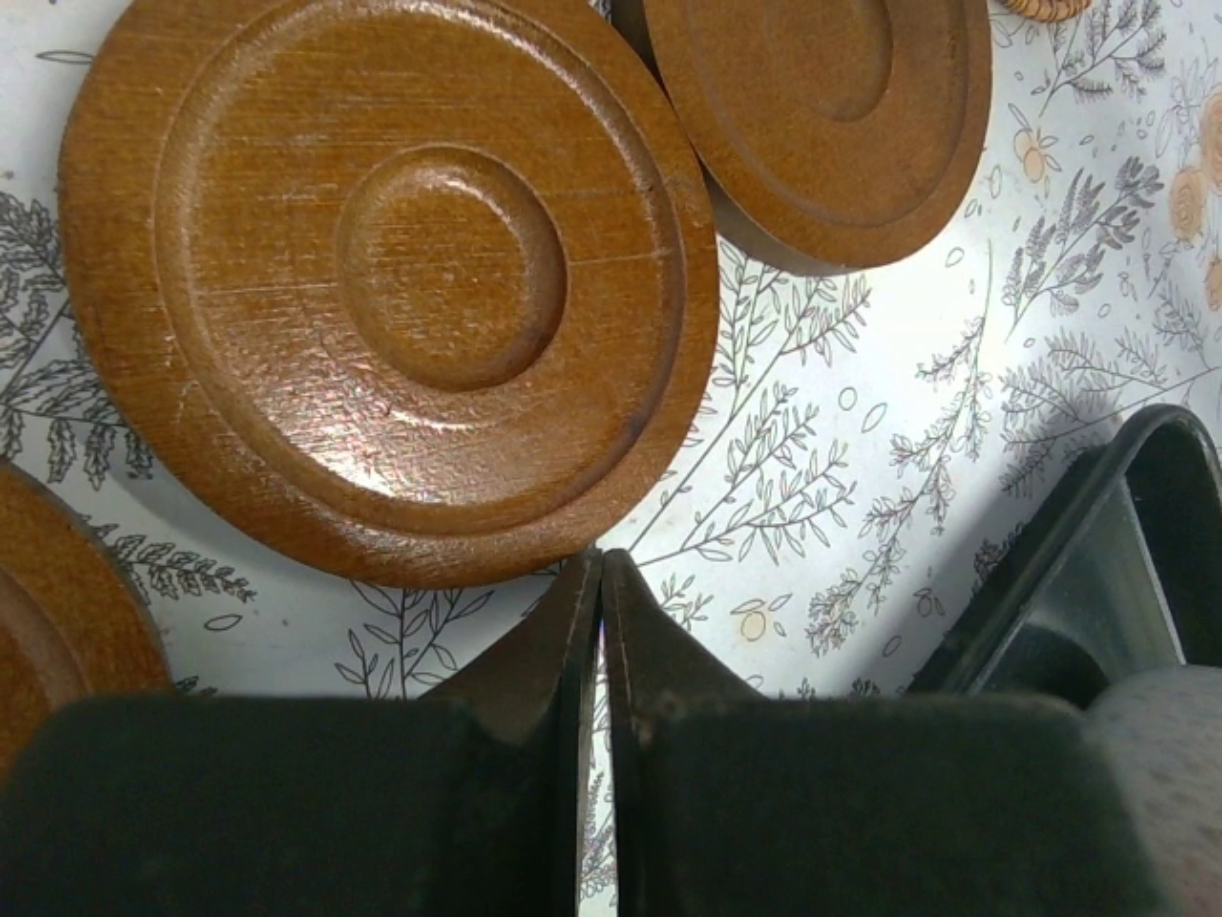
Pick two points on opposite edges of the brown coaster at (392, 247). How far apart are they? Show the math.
True size ~ 10.7 cm
Edges: (73, 293), (716, 293)
Size in pixels = 716 - 73 = 643 px
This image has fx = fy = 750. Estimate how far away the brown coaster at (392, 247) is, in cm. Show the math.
Distance from the camera = focal length * true size / size in pixels = 750 * 10.7 / 643 = 12.5 cm
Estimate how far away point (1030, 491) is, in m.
0.234
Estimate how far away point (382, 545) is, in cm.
11.9
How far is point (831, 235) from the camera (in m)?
0.167
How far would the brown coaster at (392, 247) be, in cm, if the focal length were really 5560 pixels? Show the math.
Distance from the camera = focal length * true size / size in pixels = 5560 * 10.7 / 643 = 92.5 cm
